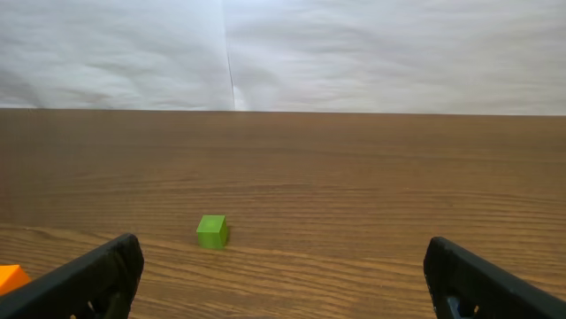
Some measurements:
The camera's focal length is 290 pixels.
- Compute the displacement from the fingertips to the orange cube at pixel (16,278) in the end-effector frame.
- 21.1 centimetres to the left, then 11.4 centimetres down, then 8.0 centimetres forward
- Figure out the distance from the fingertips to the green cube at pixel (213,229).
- 24.0 centimetres
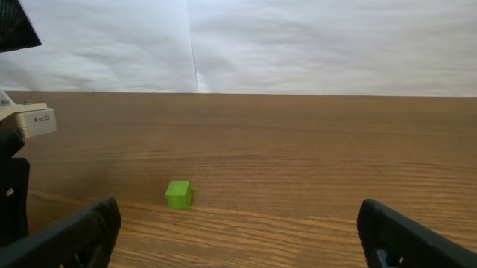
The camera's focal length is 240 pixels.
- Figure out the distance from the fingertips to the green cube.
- 23.9 centimetres
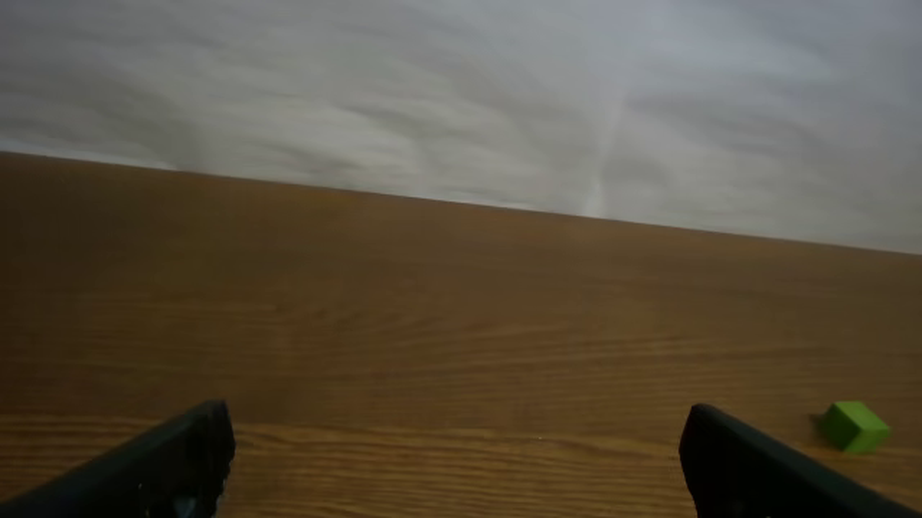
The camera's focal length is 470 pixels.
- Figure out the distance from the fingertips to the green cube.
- 39.7 centimetres
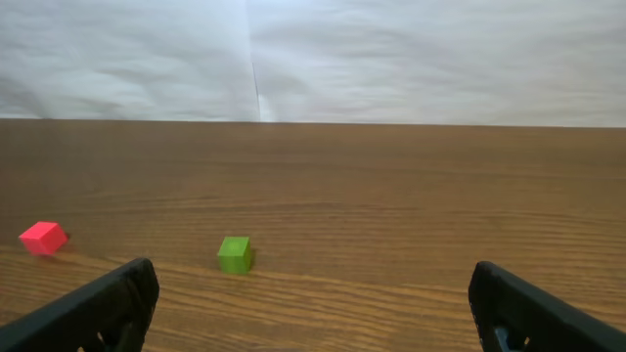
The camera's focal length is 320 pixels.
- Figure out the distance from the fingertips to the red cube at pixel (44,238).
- 40.0 centimetres
